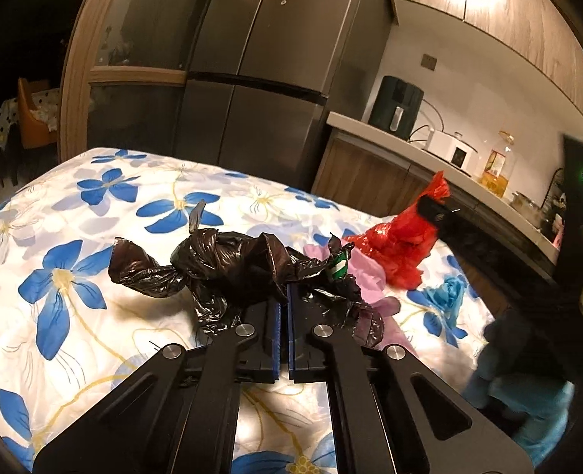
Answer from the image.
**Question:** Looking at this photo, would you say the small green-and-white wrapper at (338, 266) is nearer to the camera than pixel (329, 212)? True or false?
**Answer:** true

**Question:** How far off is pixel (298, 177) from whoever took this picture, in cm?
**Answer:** 82.5 cm or so.

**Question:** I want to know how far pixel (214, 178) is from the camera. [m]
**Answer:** 0.331 m from the camera.

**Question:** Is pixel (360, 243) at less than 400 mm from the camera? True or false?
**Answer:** true

